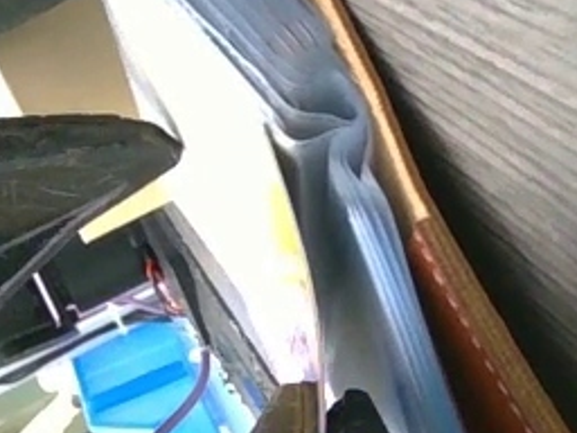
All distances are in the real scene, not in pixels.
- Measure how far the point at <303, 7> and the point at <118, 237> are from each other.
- About 50 centimetres.
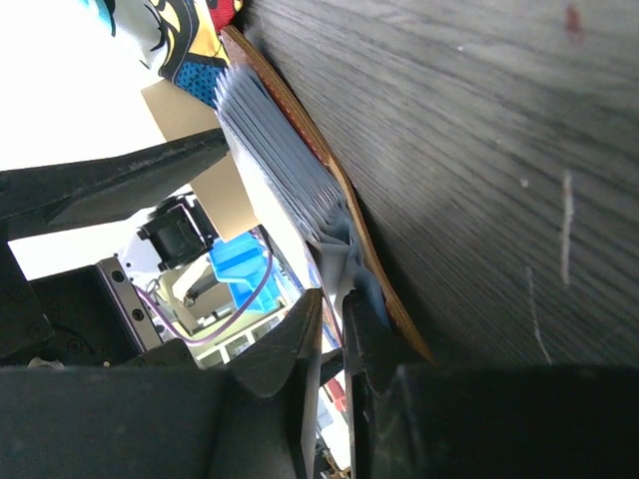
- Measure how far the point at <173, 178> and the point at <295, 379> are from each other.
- About 12 centimetres.
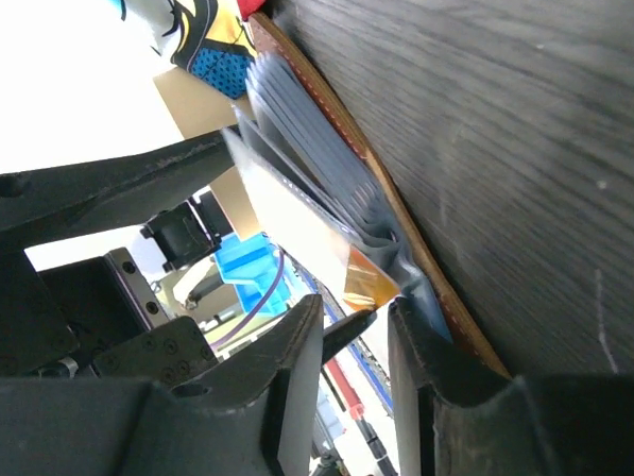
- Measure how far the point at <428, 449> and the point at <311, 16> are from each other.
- About 10 centimetres.
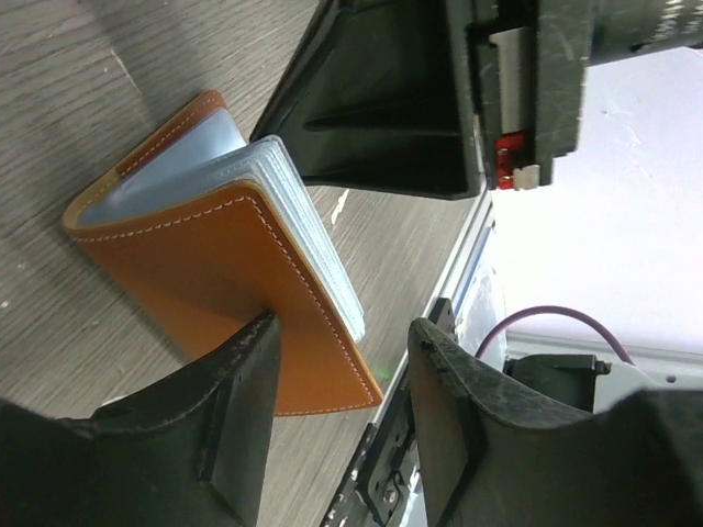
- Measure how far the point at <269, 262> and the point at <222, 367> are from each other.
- About 4 centimetres.
